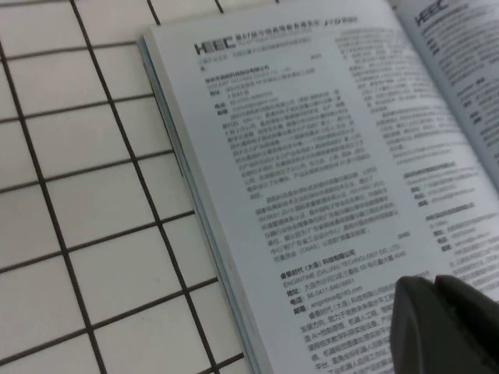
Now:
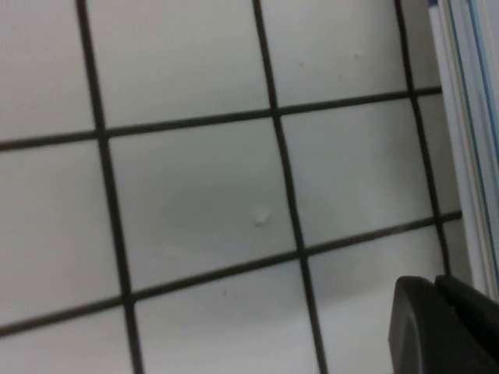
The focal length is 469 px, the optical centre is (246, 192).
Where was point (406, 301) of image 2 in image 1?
on the gripper
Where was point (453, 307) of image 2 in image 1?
on the gripper
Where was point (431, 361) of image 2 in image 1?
on the gripper
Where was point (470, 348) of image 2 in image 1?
on the gripper
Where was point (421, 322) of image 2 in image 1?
on the gripper
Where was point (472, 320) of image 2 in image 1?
on the gripper
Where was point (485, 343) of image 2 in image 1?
on the gripper
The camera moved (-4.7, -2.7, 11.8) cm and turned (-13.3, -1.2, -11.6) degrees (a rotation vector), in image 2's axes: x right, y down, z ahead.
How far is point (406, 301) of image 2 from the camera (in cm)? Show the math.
Match in image 1: it moves with the camera, so can't triangulate
Depth by eye ≈ 10.3 cm
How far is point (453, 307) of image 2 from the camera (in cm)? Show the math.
Match in image 1: it moves with the camera, so can't triangulate
Depth by eye ≈ 9.5 cm
